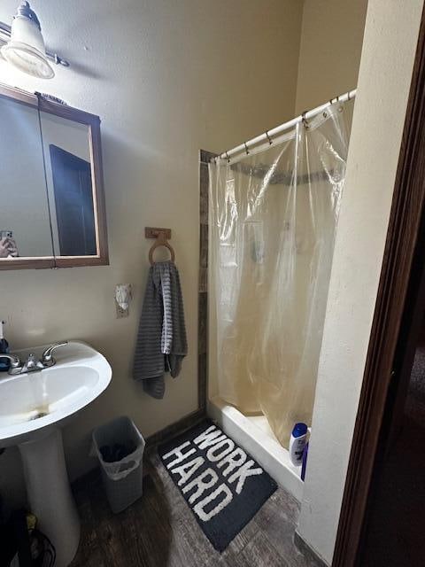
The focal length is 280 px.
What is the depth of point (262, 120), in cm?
162.0
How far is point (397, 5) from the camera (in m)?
0.71
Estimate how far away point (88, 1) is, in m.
1.01
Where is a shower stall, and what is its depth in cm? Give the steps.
Location: (272, 279)
Endpoints: (265, 467), (289, 123)
Apparent size = sqrt((289 - 265)^2 + (467 - 123)^2) = 345 px
Physical size ≈ 174.7 cm
Depth = focal length * physical size / apparent size = 280 * 174.7 / 345 = 141.8 cm
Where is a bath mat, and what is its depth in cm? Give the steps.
Location: (216, 480)
Endpoints: (185, 431), (245, 524)
Apparent size = sqrt((245 - 185)^2 + (524 - 431)^2) = 111 px
Physical size ≈ 52.0 cm
Depth = focal length * physical size / apparent size = 280 * 52.0 / 111 = 131.2 cm
